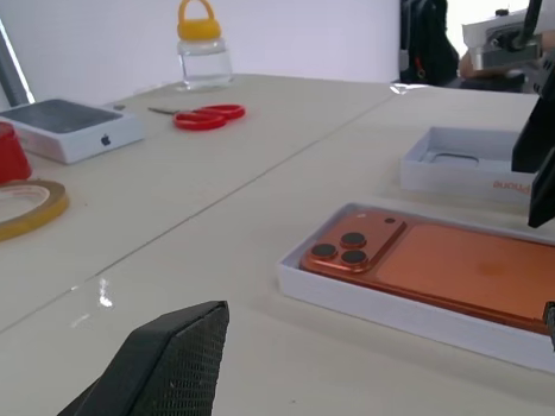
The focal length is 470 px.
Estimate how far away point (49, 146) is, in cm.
47.1
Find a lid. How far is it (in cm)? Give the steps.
Location: (202, 29)
Edge pixels: (178, 19), (215, 19)
Size in the image = 215 - 178 = 37 px
Real size: about 5.2 cm
Depth = focal length * real size / size in the image = 470 * 5.2 / 37 = 66.1 cm
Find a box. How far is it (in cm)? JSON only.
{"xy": [522, 347], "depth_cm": 20.8}
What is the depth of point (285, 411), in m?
0.196
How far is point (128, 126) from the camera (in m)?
0.507
